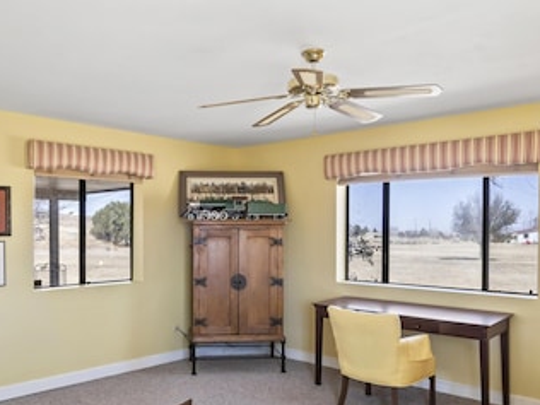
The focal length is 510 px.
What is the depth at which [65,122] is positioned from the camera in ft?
14.6

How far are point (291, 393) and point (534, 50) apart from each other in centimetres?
307

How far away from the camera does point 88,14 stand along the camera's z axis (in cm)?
231

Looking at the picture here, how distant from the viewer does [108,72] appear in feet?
10.3

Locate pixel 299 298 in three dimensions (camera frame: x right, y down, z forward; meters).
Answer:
(0.30, 1.03, 5.48)

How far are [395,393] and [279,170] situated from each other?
8.96 ft

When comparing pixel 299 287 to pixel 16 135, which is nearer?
pixel 16 135

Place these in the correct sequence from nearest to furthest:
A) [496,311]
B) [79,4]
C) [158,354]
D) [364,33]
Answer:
[79,4] → [364,33] → [496,311] → [158,354]

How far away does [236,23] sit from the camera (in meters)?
2.46

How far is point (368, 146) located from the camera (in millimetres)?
5002

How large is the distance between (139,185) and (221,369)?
2021 mm

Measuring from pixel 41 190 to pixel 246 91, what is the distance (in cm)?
214

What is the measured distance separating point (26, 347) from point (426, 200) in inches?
150

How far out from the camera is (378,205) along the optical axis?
5.19 m

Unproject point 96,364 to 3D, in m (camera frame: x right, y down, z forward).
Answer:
(-1.64, 1.53, 4.59)

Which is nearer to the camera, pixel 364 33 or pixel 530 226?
pixel 364 33

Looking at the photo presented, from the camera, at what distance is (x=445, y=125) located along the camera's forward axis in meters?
4.59

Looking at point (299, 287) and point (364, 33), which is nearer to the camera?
point (364, 33)

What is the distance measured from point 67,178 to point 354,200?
2837 mm

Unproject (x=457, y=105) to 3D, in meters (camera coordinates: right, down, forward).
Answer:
(1.42, -0.75, 4.19)

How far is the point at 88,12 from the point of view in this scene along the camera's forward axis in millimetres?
2294

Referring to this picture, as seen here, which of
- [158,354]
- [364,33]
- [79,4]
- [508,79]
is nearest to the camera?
[79,4]

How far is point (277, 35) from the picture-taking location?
8.58 feet
